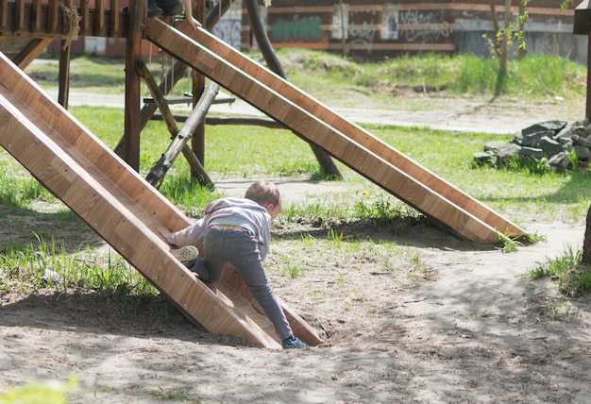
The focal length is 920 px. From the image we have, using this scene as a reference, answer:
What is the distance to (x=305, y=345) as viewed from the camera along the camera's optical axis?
518 cm

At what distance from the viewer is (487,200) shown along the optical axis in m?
9.82

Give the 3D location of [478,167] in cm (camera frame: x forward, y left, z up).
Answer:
(1288, -256, 48)

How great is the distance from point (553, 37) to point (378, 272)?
85.3ft

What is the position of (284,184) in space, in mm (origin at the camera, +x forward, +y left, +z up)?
(11281, 133, 214)

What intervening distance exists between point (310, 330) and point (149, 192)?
152 centimetres

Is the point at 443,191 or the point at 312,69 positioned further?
the point at 312,69

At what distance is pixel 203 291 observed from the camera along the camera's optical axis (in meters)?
5.21

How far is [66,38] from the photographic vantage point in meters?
7.95

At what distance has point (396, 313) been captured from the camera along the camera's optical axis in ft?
18.5

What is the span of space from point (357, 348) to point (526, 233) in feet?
10.1

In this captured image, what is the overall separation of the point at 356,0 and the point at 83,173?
95.4 ft

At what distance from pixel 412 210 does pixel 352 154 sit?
95cm

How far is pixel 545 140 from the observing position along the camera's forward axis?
42.0 feet

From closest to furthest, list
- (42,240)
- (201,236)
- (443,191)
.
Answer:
(201,236) → (42,240) → (443,191)

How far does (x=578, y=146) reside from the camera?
12.8 m

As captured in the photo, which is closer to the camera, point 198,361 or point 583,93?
point 198,361

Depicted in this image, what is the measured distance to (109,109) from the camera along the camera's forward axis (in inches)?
792

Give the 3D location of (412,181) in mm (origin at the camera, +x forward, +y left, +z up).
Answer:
(7629, -968, 168)

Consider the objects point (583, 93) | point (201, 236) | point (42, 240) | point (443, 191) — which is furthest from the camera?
point (583, 93)

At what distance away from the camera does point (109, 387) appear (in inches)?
150

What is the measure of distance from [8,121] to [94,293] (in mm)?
1190

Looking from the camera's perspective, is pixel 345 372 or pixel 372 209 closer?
pixel 345 372
